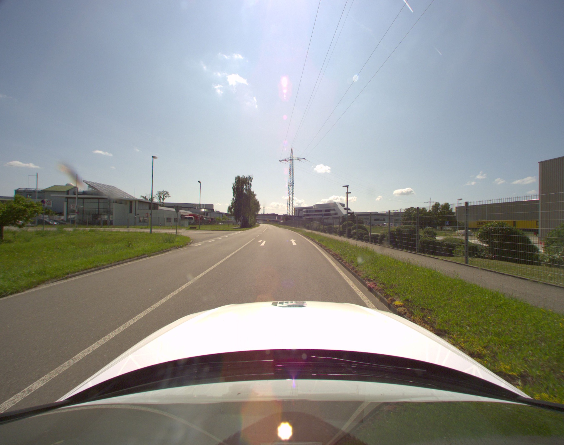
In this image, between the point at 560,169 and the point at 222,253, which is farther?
the point at 560,169

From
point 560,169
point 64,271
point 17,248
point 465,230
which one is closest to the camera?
point 64,271

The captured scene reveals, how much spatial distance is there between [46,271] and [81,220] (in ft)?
126

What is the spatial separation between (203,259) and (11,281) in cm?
507

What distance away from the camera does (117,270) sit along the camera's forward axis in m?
6.95

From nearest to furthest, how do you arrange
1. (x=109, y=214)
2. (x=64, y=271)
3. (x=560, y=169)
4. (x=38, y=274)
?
(x=38, y=274) < (x=64, y=271) < (x=560, y=169) < (x=109, y=214)

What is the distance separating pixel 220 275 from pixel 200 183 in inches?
1306

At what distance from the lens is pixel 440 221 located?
325 inches

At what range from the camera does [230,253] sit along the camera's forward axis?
35.2 ft

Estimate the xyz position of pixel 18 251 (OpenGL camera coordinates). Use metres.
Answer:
(-14.27, -1.59, -11.27)

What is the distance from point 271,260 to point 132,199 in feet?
190

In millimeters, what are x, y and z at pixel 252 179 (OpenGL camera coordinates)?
(-9150, 11266, -57870)

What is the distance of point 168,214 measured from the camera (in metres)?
56.4

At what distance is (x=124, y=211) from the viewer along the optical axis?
173 feet

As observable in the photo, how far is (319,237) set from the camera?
59.3 ft

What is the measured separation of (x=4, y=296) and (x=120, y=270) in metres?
2.61

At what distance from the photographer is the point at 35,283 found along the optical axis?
5136 mm

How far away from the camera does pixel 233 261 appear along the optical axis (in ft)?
27.5

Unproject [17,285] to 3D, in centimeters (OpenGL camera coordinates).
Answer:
(-613, -146, -482)

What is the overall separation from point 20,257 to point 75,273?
7.87 meters

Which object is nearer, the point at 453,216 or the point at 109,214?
the point at 453,216

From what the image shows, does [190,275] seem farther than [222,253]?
No

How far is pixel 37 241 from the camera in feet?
46.7
